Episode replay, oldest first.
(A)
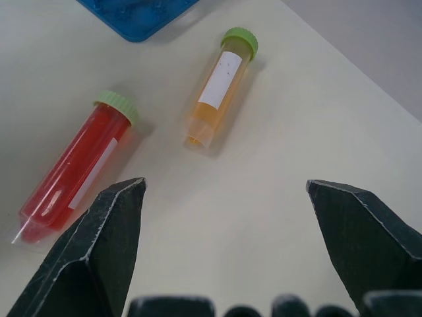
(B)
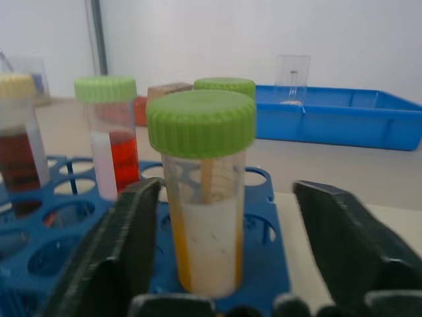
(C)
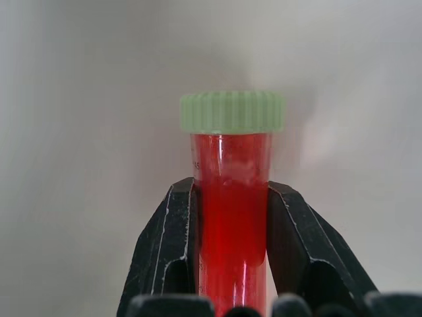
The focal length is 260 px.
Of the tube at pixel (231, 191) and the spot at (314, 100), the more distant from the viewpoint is the spot at (314, 100).
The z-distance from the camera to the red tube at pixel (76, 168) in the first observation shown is 184 mm.
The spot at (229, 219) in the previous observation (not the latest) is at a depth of 90 mm.
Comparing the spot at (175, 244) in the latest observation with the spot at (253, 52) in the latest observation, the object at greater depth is the spot at (253, 52) in the latest observation.
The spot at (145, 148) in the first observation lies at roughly 220 mm from the camera.
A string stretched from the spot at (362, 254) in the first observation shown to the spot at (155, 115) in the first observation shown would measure 196 mm.
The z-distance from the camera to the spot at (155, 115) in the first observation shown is 232 mm.
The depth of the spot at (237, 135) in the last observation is 77 mm.
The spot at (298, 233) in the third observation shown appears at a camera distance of 64 mm.
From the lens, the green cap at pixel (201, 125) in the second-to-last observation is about 70 mm away.
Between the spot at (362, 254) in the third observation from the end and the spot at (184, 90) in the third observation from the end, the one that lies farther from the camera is the spot at (184, 90) in the third observation from the end.
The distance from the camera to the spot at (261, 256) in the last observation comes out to 88 mm.
